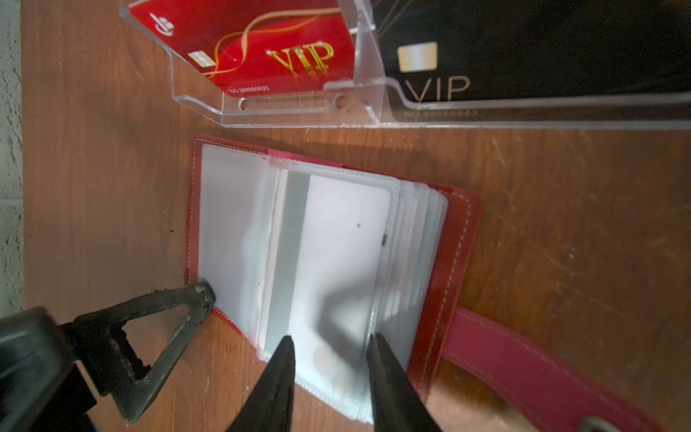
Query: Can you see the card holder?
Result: Yes
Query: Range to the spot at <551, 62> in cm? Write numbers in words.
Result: Seven centimetres
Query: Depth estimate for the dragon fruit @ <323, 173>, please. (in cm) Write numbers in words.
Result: No dragon fruit in this image
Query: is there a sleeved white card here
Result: Yes
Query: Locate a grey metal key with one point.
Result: Not in this picture
